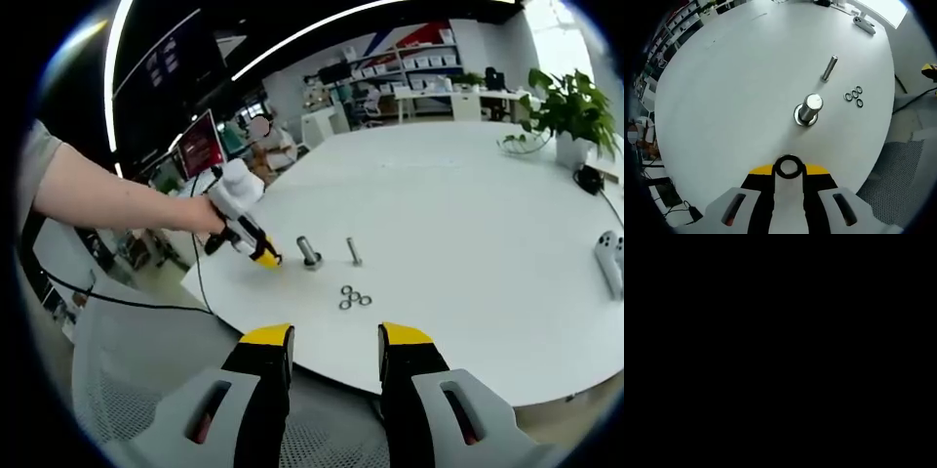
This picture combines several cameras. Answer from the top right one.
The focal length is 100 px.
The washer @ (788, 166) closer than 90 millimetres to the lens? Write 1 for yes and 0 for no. 0
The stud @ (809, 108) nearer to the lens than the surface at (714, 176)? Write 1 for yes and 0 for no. 1
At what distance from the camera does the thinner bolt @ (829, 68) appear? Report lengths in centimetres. Approx. 14.2 centimetres.
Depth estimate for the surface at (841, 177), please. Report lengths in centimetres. Approx. 14.1 centimetres.
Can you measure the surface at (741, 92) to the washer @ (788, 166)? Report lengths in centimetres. Approx. 15.3 centimetres.
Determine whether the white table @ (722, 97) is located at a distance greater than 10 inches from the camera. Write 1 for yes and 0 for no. 0
